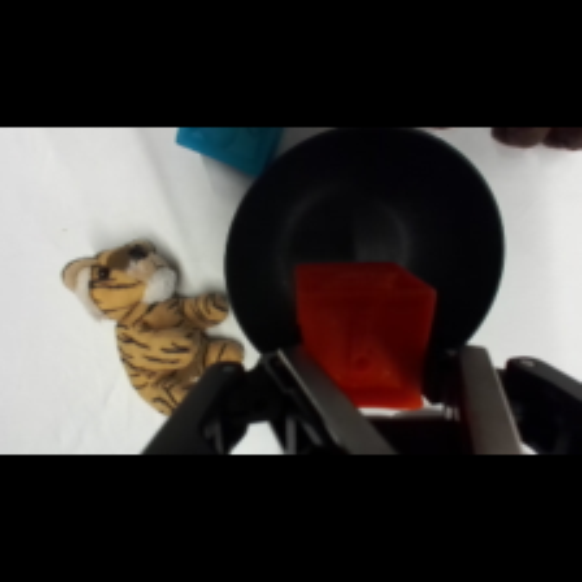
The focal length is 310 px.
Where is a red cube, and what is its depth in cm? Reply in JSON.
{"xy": [365, 328], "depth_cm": 12.8}
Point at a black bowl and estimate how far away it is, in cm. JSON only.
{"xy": [365, 209], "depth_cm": 24.5}
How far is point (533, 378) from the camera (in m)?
0.099
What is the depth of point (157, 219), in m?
0.254
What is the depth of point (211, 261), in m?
0.263
